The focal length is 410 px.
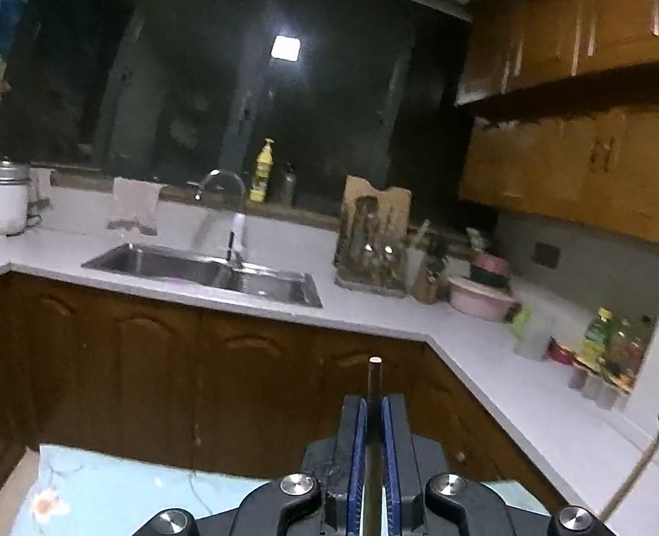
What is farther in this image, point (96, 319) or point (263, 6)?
point (263, 6)

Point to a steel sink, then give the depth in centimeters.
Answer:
(204, 266), 152.9 centimeters

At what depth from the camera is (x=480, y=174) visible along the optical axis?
1666 millimetres

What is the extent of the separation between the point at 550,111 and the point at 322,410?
1307mm

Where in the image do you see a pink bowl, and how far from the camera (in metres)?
(482, 295), 1.558 metres

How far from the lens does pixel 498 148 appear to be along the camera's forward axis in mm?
1552

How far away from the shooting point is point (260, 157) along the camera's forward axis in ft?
5.311

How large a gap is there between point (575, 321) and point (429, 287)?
61.2 cm

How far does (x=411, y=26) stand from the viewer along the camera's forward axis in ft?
5.776

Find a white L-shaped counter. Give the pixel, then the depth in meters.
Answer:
(489, 358), 1.137 meters

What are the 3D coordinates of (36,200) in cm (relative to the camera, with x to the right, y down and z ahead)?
(-132.8, -32.9, 148.5)

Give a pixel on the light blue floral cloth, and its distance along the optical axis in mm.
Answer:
(58,505), 374 mm

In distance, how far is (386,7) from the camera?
5.655ft

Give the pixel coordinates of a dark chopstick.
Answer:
[373, 465]

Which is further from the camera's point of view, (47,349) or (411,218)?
(411,218)

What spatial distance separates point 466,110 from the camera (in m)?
1.764

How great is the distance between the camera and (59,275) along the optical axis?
1.087 meters

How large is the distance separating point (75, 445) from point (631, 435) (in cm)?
176.8

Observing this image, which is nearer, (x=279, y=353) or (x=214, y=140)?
(x=279, y=353)

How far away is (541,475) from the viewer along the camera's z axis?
0.623 meters

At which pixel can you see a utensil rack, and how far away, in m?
(373, 259), 1.590 m

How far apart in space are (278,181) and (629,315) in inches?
56.98

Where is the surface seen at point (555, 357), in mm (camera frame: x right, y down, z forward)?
(782, 301, 1247)
